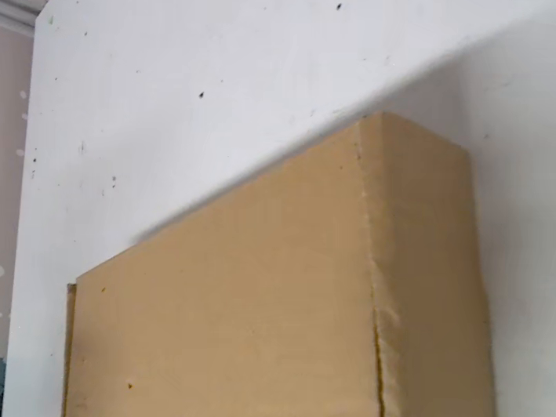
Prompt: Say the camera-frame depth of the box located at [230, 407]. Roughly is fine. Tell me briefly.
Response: 20cm or so.

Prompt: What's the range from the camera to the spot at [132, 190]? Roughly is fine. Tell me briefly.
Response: Estimated at 44cm.

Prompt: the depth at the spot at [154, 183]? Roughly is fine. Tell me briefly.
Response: 40cm or so.

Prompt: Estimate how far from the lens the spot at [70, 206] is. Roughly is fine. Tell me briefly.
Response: 56cm.

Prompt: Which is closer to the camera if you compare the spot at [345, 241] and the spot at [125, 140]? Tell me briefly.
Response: Should be the spot at [345, 241].

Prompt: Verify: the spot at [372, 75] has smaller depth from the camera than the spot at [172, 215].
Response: yes

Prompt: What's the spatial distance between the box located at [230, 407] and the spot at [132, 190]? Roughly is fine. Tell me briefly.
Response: Estimated: 27cm.

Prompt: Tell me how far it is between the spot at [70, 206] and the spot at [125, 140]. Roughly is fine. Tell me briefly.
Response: approx 14cm

